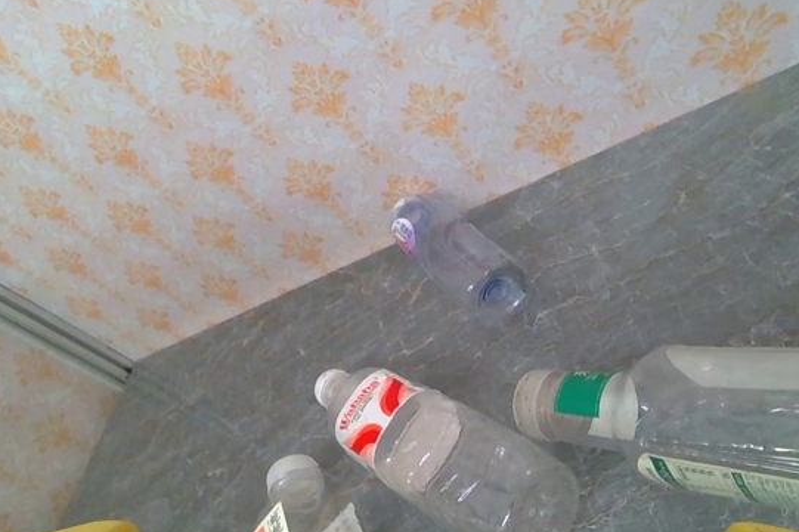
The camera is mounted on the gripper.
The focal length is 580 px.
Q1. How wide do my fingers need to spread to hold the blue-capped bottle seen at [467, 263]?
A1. 5.0 centimeters

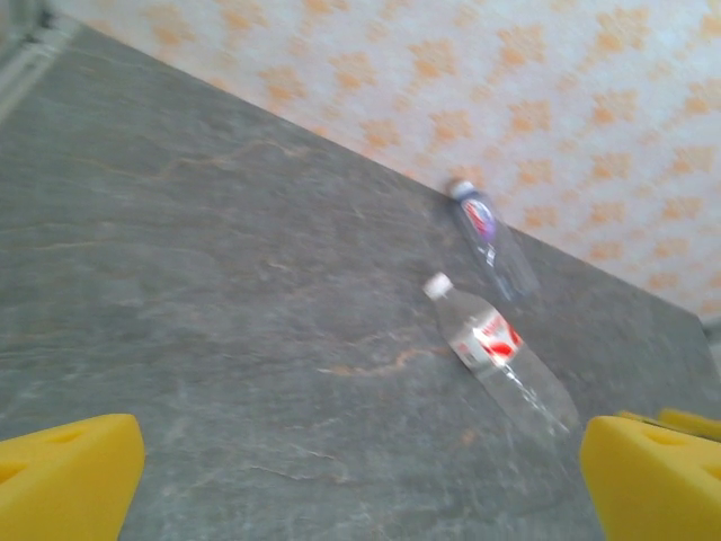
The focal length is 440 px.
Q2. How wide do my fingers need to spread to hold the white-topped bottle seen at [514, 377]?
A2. 6.8 centimeters

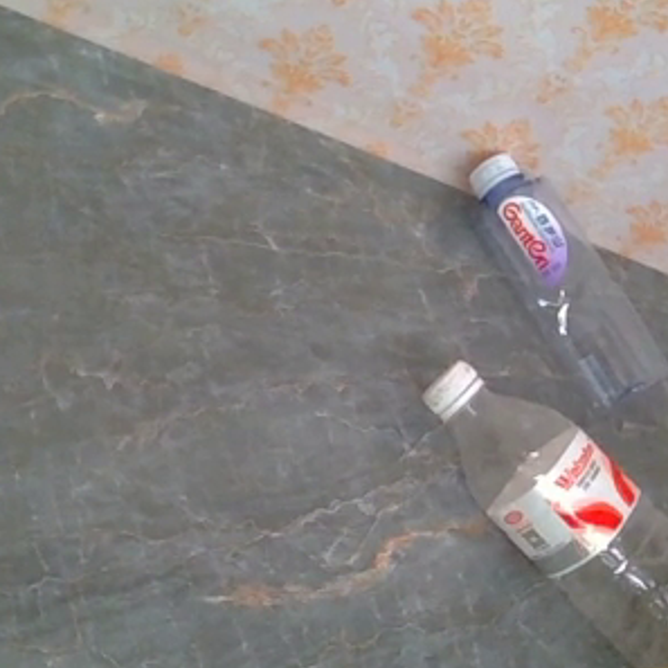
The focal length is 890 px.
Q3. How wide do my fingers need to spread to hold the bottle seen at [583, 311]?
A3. 5.3 centimeters

